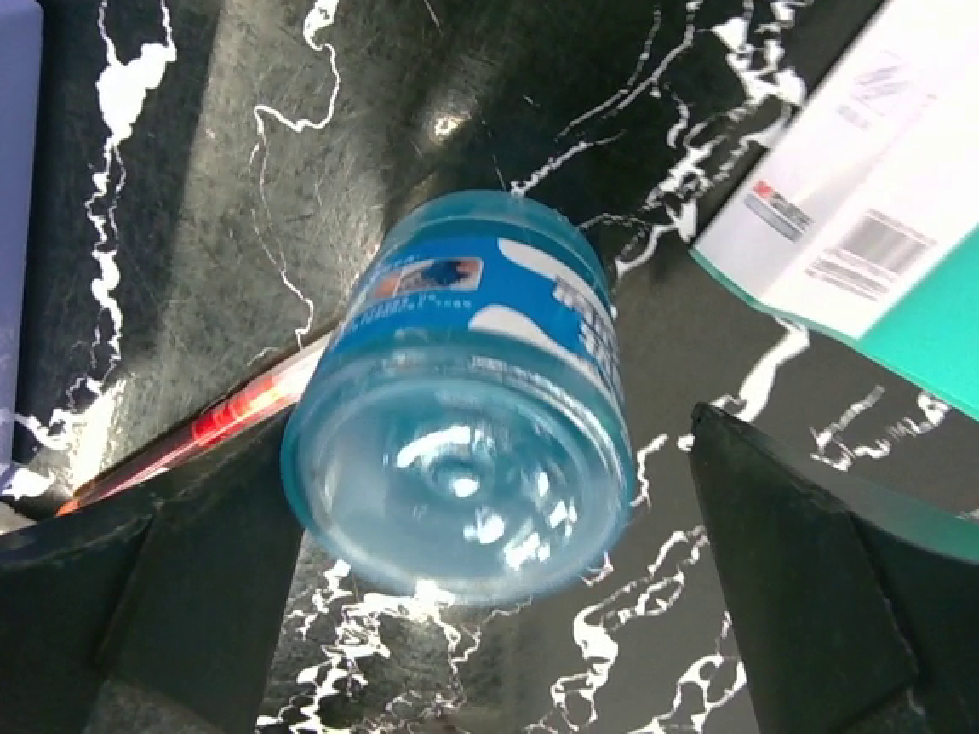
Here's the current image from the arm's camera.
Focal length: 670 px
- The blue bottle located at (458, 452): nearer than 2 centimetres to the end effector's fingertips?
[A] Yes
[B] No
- B
